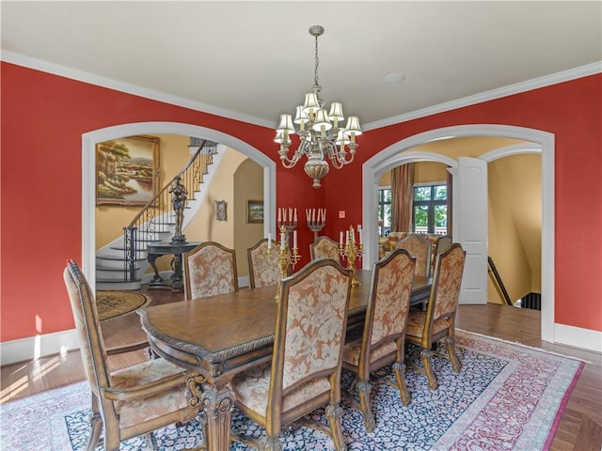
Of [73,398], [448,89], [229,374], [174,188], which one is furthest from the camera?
[174,188]

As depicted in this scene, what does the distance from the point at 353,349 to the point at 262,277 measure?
4.26 ft

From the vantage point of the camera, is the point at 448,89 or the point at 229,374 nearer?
the point at 229,374

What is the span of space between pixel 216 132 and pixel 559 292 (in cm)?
445

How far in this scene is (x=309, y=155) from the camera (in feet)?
9.19

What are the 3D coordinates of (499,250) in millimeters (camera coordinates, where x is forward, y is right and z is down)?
(6809, 4168, 522)

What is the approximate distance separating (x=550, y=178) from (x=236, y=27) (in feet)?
11.4

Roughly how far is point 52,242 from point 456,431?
3764 mm

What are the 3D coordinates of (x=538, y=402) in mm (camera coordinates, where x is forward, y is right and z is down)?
(2309, 1687, 1260)

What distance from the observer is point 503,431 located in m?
2.00

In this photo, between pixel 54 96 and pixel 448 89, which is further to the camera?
pixel 448 89

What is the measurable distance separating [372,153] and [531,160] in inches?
140

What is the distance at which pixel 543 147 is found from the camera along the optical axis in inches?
140

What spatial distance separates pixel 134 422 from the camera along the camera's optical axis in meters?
1.45

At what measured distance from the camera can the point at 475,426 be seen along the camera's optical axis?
6.72 ft

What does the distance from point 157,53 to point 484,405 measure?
12.6ft

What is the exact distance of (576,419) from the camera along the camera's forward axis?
6.93 feet

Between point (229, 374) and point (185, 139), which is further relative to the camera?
point (185, 139)

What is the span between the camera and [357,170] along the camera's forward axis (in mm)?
5328

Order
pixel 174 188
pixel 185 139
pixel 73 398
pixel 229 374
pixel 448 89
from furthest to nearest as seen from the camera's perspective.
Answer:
pixel 185 139
pixel 174 188
pixel 448 89
pixel 73 398
pixel 229 374

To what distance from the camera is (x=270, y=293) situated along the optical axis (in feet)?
8.45

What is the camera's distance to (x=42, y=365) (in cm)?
295

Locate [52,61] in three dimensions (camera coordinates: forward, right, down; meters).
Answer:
(3.08, -2.36, -1.56)
